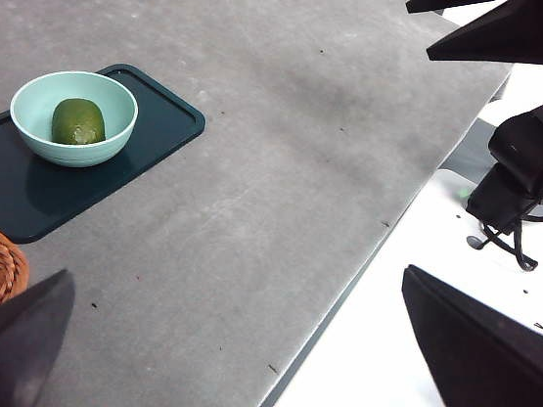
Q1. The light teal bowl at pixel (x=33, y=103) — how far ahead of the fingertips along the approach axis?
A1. 36.4 cm more.

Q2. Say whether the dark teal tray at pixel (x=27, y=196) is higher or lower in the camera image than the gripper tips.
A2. In the camera image, the dark teal tray at pixel (x=27, y=196) appears higher than the gripper tips.

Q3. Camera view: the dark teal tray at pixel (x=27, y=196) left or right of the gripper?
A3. Going by the photo, left.

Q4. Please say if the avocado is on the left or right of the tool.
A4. The answer is left.

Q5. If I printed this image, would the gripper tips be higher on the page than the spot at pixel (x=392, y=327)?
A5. Yes.

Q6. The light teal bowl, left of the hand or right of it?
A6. It's left for the light teal bowl.

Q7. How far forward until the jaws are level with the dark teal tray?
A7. The dark teal tray: 29.9 cm.

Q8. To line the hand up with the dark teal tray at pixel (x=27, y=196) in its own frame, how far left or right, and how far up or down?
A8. It's 21.0 cm left and 10.4 cm down in the gripper's frame.

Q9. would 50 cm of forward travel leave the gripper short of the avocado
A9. no

